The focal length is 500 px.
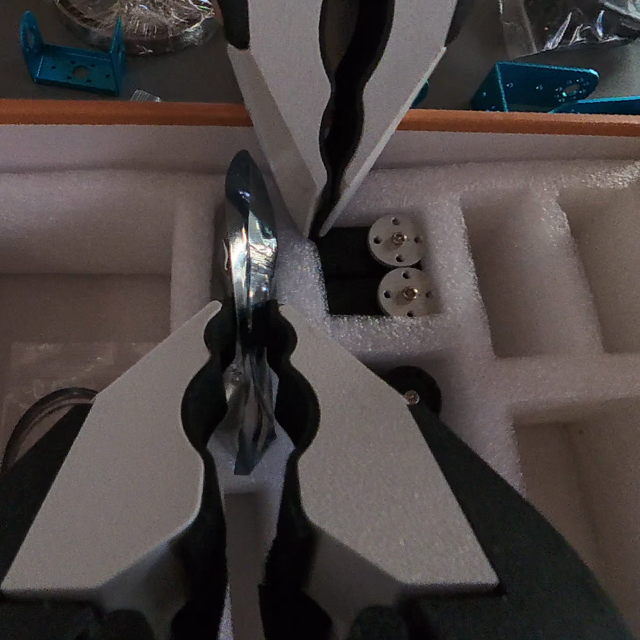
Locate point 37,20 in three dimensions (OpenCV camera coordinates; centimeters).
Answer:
(-15.0, -15.6, 25.4)

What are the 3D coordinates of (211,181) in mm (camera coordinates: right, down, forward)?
(-38, -46, 169)

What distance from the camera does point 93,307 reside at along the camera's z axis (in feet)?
0.651

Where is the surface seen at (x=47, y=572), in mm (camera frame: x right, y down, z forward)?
(-36, 33, 60)

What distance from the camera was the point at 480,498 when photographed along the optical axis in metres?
0.078

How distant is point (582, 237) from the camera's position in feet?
0.662

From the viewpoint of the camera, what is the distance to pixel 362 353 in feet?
0.519

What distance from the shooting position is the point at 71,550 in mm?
63

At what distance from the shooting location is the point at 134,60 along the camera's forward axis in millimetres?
258

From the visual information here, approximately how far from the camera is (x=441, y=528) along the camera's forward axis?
2.85 inches

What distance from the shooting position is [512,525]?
0.243ft

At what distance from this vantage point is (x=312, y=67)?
0.437 ft
